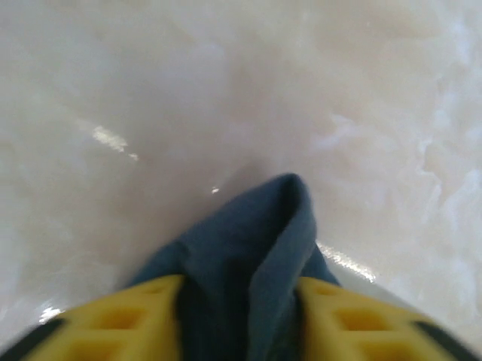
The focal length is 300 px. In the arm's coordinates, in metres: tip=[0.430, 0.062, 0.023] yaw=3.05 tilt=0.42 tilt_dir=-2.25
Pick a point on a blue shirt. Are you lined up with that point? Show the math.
Blue shirt: at (256, 248)
Spot straight below the gripper: (238, 290)
Offset right in the picture ≈ 0.005 m
Offset up in the picture ≈ 0.014 m
Picture right, in the arm's axes = (cos(yaw), sin(yaw)) = (cos(3.05), sin(3.05)) = (-0.996, 0.091)
Picture up, in the arm's axes = (-sin(yaw), cos(yaw)) = (-0.091, -0.996)
Move = offset right * picture right + offset up * picture up = 0.005 * (-0.996, 0.091) + 0.014 * (-0.091, -0.996) = (-0.006, -0.013) m
Target = tip + move = (0.430, 0.062) + (-0.006, -0.013) = (0.424, 0.049) m
Distance to move = sqrt((-0.006)^2 + (-0.013)^2) = 0.014 m
Lined up (within 0.02 m)? 0.014 < 0.02, so yes
